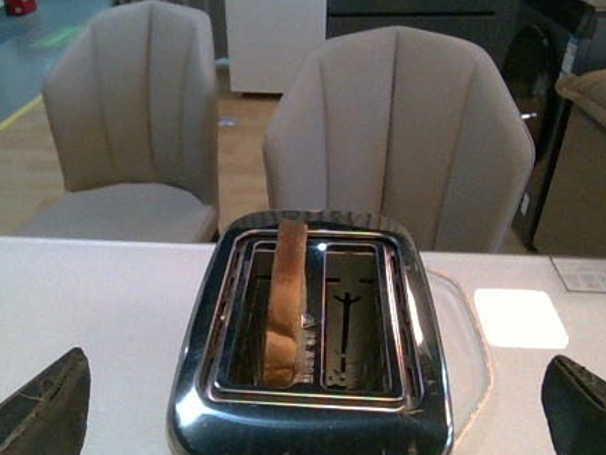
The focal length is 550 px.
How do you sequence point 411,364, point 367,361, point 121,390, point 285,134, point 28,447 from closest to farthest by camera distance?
point 28,447
point 411,364
point 367,361
point 121,390
point 285,134

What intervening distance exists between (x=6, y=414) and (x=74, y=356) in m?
0.018

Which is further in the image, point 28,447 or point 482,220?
point 482,220

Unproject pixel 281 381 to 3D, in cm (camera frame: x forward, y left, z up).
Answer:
(31.6, 1.3, -8.9)

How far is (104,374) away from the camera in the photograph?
21.77 inches

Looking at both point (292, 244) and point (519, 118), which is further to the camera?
point (519, 118)

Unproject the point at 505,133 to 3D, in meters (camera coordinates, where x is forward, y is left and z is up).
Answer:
(1.007, -0.359, 0.167)

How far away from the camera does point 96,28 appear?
126.9 centimetres

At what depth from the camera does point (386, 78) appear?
1.035 meters

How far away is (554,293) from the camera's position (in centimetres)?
68.5

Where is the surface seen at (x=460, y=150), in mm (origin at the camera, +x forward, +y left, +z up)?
(1061, -294, 145)

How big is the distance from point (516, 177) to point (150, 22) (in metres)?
0.863

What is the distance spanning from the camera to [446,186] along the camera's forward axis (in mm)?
1103

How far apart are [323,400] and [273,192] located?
0.770 metres

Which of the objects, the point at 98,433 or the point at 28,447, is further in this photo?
the point at 98,433

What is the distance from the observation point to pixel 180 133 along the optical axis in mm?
1346

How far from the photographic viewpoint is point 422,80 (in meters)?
1.026

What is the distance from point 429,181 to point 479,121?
0.148 meters

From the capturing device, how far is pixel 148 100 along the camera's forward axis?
1.334 m

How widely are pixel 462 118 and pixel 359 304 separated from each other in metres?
0.699

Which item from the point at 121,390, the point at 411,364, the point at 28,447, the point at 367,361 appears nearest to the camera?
the point at 28,447

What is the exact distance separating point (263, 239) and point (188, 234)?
87.2 centimetres

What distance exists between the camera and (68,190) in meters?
1.433
